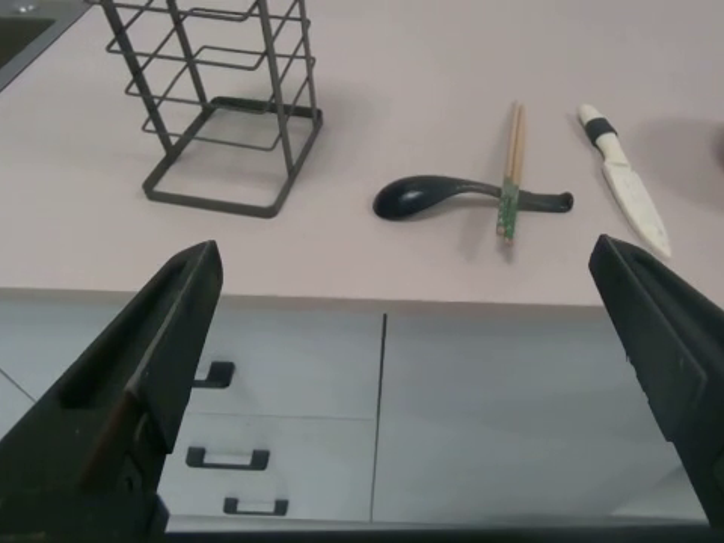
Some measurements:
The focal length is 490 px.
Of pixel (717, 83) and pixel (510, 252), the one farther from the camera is pixel (717, 83).
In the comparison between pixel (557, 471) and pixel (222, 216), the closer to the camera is pixel (222, 216).
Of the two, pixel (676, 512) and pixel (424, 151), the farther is pixel (676, 512).
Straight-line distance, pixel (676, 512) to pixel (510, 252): 83 cm.
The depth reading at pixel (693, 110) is 55 cm.
